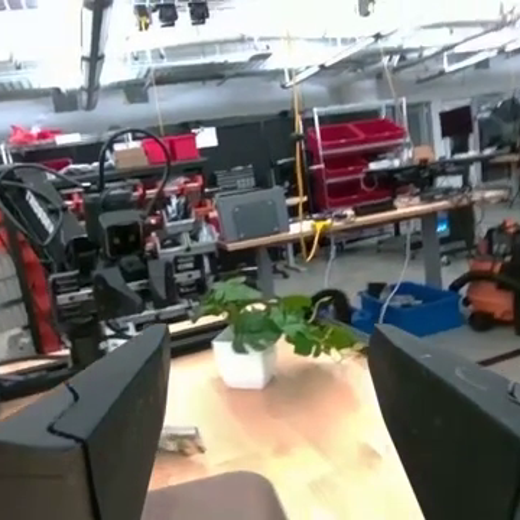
fingertip distance (the potted green sprig) - 17 inches.
